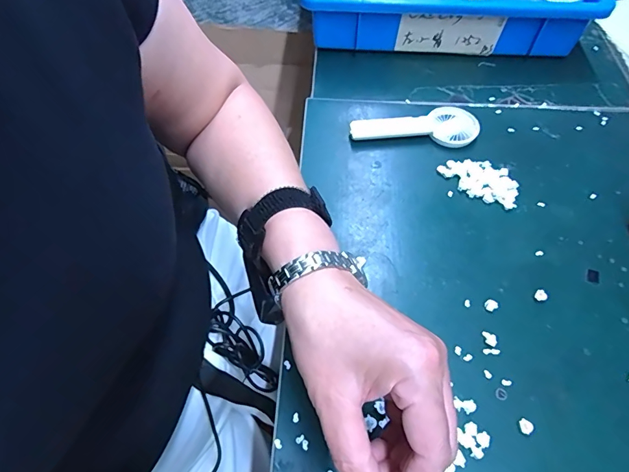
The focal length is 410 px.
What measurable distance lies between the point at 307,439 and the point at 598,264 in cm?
31.0

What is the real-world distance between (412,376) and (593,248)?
0.973 feet

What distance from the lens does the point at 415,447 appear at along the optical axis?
20.3 cm

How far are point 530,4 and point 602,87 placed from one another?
14.3cm

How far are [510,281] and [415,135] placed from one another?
0.632 feet

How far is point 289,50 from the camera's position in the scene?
110.3 centimetres

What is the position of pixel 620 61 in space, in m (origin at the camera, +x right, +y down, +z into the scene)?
(0.415, -0.237, 0.557)

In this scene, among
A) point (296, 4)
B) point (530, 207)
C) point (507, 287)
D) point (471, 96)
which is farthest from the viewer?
point (296, 4)

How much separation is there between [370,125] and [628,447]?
0.36 metres

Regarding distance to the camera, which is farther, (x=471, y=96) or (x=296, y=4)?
(x=296, y=4)

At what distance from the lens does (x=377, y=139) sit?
46.8cm

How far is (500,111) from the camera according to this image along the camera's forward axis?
0.50m

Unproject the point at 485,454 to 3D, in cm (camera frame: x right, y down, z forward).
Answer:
(12.1, 15.5, 29.1)

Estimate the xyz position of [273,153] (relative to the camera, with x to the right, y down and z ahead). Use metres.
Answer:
(-0.030, -0.062, 0.308)

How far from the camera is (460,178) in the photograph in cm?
43.6

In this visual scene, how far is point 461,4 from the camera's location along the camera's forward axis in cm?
49.1

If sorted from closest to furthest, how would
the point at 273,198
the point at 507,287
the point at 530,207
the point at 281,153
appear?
the point at 273,198, the point at 281,153, the point at 507,287, the point at 530,207

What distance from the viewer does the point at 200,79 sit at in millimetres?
296

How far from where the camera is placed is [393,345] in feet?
0.68

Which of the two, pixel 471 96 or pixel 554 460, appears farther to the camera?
pixel 471 96

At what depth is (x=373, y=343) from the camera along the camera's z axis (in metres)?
0.21

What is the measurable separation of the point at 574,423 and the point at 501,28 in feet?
1.48

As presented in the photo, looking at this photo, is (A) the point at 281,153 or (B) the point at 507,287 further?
(B) the point at 507,287
